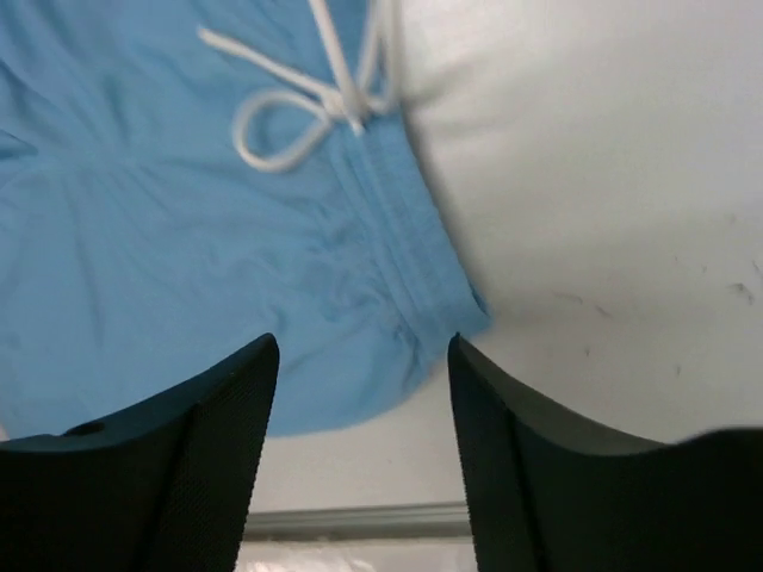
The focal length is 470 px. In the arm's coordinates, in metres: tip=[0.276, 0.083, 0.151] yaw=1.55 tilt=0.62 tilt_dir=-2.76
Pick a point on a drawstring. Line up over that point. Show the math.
Drawstring: pixel (348, 101)
Going straight down, the gripper lands at: (434, 247)
Error right in the image ≈ -0.053 m
Error up in the image ≈ 0.082 m
Image right, in the arm's axes = (cos(yaw), sin(yaw)) = (cos(1.55), sin(1.55)) = (0.021, 1.000)
Image up, in the arm's axes = (-sin(yaw), cos(yaw)) = (-1.000, 0.021)
Move = error right · image right + error up · image up = -0.053 · (0.021, 1.000) + 0.082 · (-1.000, 0.021) = (-0.083, -0.051) m
New position = tip + move = (0.276, 0.083) + (-0.083, -0.051) = (0.193, 0.032) m
Distance to move = √((-0.083)² + (-0.051)²) = 0.097 m
Lined up already (within 0.02 m)? 0.097 ≥ 0.02, so no
